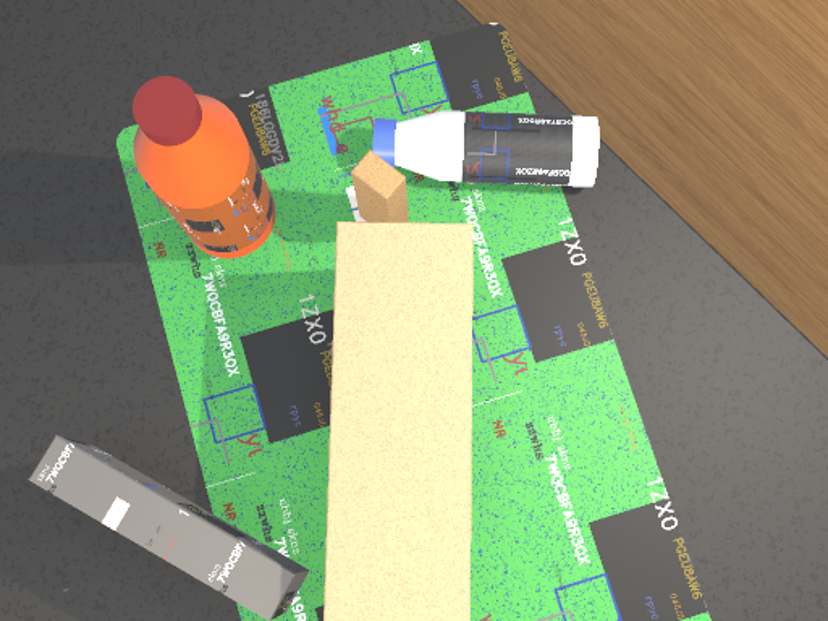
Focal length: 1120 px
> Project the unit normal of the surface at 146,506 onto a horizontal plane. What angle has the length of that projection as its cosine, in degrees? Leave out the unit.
90
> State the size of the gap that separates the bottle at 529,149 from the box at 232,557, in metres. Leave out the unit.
0.23
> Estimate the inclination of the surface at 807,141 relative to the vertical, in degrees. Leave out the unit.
0
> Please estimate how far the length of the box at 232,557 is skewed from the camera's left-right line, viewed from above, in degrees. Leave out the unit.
29
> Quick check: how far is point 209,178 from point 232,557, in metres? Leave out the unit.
0.19
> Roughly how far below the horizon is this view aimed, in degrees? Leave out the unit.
78
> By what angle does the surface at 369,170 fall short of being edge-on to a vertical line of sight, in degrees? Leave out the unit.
89
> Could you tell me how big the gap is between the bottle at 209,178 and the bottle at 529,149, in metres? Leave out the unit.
0.06
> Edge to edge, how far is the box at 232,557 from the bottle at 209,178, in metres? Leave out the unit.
0.13
